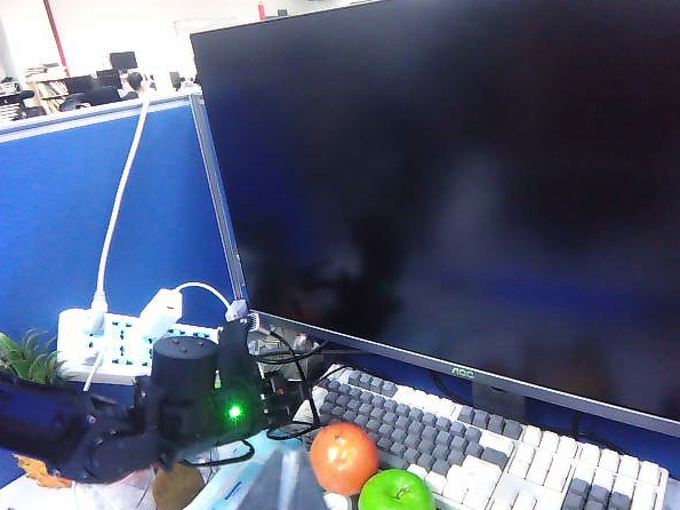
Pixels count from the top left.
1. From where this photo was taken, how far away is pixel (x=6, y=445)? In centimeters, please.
About 40.7 cm
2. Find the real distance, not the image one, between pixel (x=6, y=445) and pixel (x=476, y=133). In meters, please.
About 0.447 m
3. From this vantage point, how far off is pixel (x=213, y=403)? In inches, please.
About 20.2 in
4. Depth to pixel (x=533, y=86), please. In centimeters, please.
About 38.5 cm
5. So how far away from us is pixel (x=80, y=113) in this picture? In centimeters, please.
About 71.8 cm
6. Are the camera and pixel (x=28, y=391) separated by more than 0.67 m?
No
